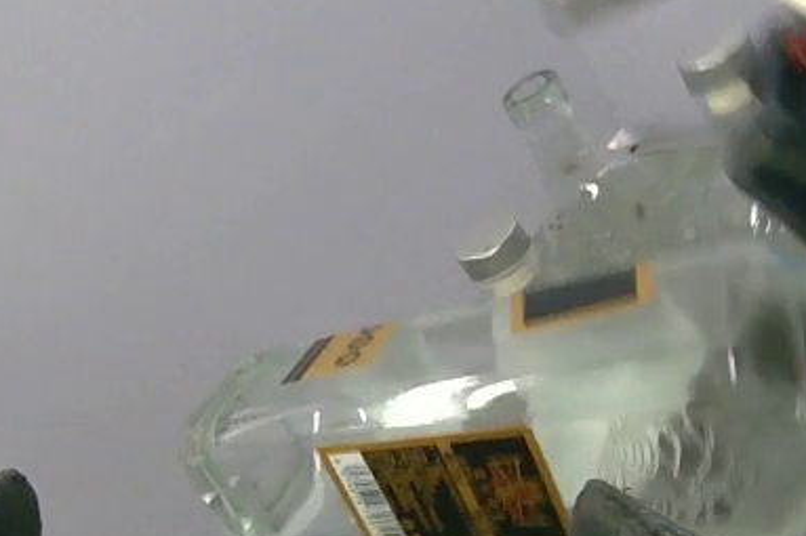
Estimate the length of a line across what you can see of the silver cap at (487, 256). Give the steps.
True span ~ 3.2 cm
Edge pixels: (465, 269), (527, 234)
Apparent span = sqrt((527 - 465)**2 + (269 - 234)**2) = 71 px
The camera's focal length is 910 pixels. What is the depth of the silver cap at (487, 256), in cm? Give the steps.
Distance from the camera = focal length * true span / apparent span = 910 * 3.2 / 71 = 41.0 cm
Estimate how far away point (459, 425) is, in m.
0.26
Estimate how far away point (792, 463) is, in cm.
22.4
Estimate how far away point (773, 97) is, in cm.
16.4
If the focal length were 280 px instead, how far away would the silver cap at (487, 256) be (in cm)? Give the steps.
Distance from the camera = focal length * true span / apparent span = 280 * 3.2 / 71 = 12.6 cm
